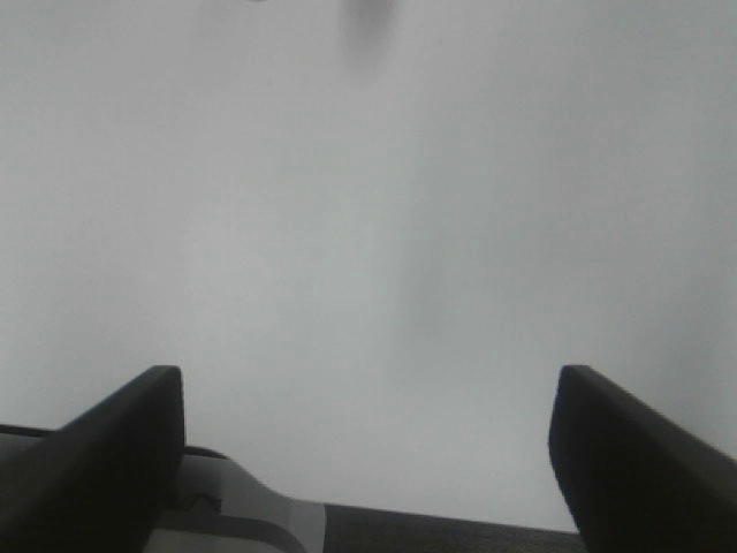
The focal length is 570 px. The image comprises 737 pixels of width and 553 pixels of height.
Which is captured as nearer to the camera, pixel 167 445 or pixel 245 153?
pixel 167 445

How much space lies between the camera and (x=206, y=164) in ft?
1.113

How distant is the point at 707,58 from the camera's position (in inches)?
13.49

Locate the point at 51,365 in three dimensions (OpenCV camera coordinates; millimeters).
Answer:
(-184, 63, 338)

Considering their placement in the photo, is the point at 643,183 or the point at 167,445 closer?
the point at 167,445

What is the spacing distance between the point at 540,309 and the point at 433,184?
0.097 metres

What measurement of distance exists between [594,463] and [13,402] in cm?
34.3

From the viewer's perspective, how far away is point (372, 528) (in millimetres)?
340

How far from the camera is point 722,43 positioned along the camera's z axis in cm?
34.3

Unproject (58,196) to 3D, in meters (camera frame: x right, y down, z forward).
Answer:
(-0.181, -0.035, 0.338)

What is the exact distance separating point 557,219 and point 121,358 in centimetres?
26.8

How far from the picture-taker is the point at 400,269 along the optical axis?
0.340 m

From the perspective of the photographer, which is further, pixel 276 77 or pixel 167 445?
pixel 276 77

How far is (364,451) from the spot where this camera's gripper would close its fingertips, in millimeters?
234

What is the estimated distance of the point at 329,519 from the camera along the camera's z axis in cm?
34.0

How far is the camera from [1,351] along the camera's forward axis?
33.7cm

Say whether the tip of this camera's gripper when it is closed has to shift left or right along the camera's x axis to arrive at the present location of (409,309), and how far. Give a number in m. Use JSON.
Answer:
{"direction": "right", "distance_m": 0.024}

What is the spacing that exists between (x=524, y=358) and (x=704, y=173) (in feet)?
0.498

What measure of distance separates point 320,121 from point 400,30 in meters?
0.071

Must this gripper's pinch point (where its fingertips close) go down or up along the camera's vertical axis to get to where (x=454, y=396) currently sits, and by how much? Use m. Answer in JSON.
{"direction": "down", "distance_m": 0.051}

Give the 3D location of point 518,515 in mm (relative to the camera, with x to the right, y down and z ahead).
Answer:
(87, 152, 340)

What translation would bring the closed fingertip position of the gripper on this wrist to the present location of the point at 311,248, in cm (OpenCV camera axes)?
(-3.4, -3.6, 21.9)

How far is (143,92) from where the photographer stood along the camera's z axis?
1.113 feet

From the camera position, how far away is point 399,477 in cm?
33.9

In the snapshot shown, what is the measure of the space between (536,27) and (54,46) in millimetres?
282
